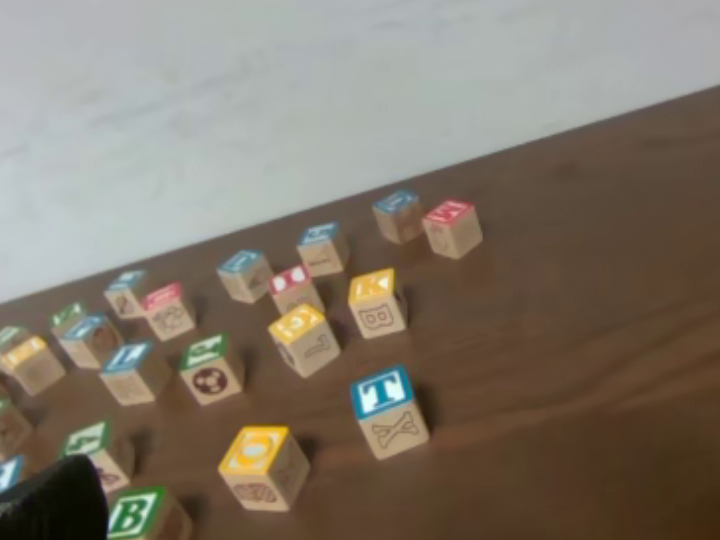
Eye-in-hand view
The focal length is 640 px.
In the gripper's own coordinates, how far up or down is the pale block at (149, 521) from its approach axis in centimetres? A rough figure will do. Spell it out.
Down: sixteen centimetres.
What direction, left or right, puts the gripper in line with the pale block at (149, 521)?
Left.
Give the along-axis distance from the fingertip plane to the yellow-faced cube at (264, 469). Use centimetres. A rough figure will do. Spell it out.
Seventeen centimetres.
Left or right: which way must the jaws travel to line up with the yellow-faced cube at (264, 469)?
Left.
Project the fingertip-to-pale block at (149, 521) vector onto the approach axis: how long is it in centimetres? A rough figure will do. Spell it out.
Fifteen centimetres.
